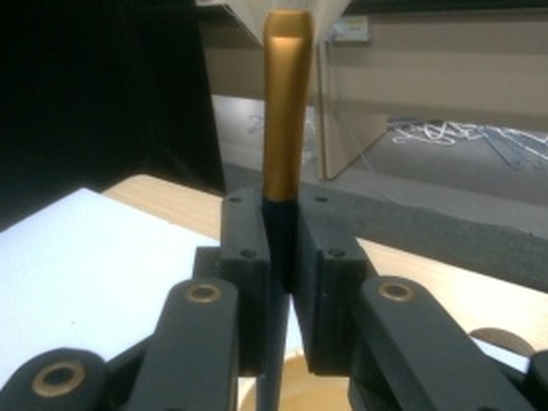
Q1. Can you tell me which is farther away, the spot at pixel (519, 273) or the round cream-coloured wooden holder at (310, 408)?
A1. spot at pixel (519, 273)

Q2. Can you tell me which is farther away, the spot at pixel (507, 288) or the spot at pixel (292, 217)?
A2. spot at pixel (507, 288)

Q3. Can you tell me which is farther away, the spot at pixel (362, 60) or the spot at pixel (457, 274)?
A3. spot at pixel (362, 60)

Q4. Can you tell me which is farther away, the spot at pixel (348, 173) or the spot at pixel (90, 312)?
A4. spot at pixel (348, 173)

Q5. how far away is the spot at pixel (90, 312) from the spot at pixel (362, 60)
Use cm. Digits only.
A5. 125.6

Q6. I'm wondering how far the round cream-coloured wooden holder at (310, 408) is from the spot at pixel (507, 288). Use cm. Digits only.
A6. 25.1

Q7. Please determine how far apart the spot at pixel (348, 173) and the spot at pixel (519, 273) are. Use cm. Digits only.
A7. 71.2

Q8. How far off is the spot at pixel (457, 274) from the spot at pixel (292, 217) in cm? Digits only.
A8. 36.8

